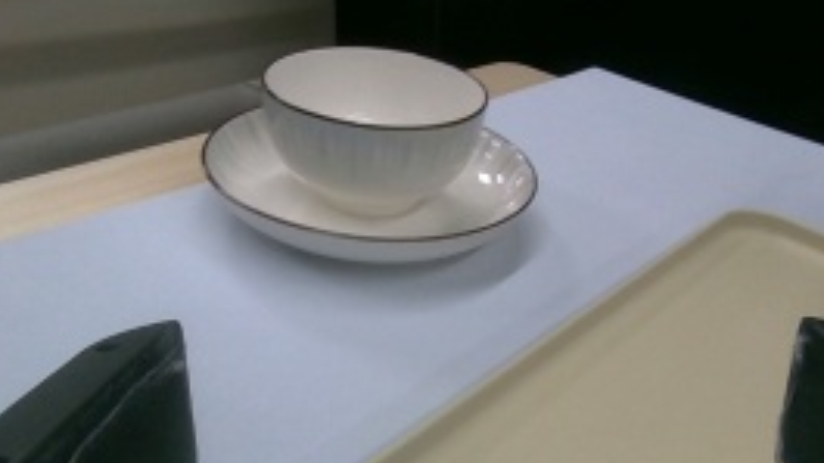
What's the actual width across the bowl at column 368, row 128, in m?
0.101 m
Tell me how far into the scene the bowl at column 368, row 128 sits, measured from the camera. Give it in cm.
30.2 cm
